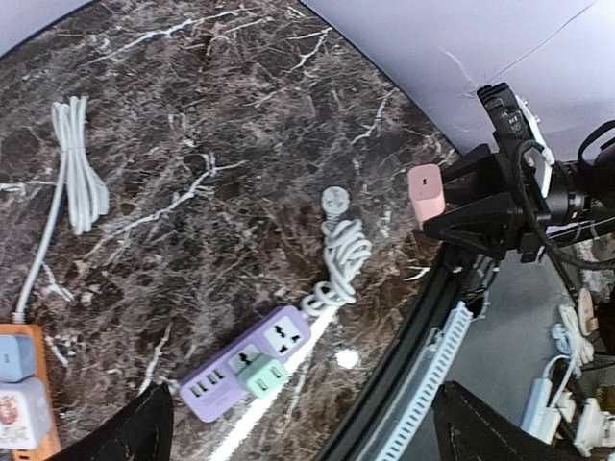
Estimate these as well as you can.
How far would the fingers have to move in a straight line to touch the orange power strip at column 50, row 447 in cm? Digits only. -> 32.7
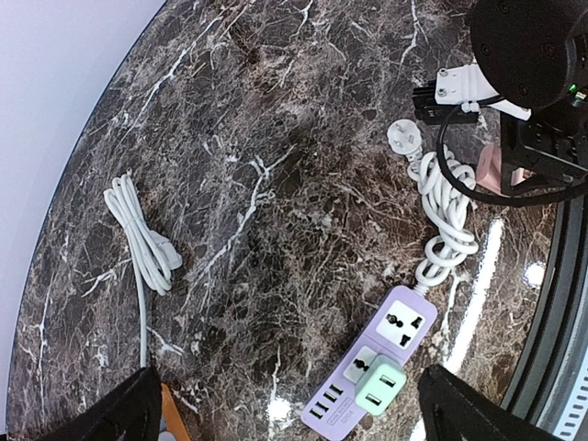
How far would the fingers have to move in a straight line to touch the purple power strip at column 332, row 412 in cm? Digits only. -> 20.0
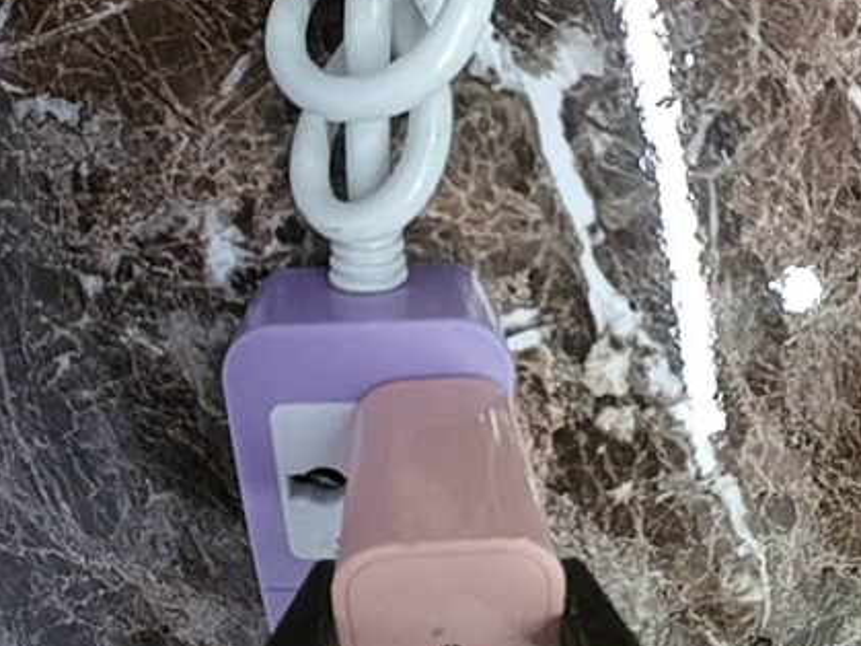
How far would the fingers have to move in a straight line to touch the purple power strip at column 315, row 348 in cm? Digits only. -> 4.5
